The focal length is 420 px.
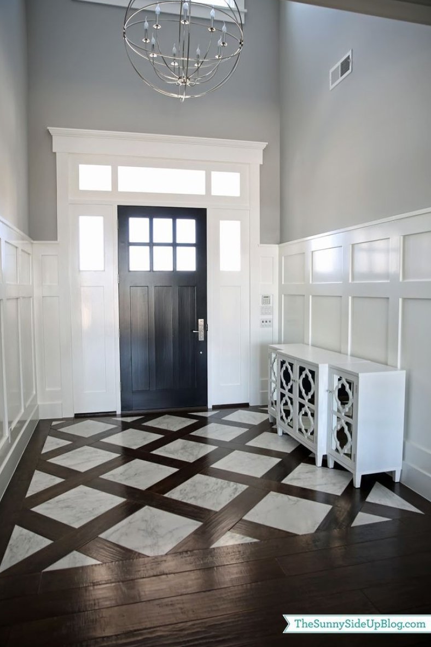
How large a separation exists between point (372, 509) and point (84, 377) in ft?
10.5

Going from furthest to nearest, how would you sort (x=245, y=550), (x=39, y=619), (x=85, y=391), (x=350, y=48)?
(x=85, y=391)
(x=350, y=48)
(x=245, y=550)
(x=39, y=619)

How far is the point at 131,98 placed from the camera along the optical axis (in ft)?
15.0

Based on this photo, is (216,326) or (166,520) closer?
(166,520)

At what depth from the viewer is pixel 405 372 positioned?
2886 mm

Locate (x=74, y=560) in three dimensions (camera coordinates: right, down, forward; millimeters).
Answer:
(-717, 1208, 2124)

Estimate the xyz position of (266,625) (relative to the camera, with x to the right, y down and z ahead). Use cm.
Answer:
(20, 122, 169)

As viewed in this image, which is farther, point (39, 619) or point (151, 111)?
point (151, 111)

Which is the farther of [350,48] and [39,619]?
[350,48]

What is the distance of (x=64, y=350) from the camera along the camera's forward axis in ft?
14.8

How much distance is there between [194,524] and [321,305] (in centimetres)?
242

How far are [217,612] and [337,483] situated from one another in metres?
1.50

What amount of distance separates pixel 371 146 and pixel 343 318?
4.59ft

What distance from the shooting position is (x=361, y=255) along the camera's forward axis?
134 inches

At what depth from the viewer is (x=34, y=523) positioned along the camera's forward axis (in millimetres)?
2485

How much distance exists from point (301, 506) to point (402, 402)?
39.9 inches

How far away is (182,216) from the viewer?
4.74 metres

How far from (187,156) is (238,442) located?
3.12 metres

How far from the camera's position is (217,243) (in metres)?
4.82

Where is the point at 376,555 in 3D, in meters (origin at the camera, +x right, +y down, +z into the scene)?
(0.82, 1.19, 2.14)

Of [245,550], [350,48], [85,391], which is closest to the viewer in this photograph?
[245,550]

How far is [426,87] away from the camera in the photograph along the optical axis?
273 cm

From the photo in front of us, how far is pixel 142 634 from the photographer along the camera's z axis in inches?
65.0
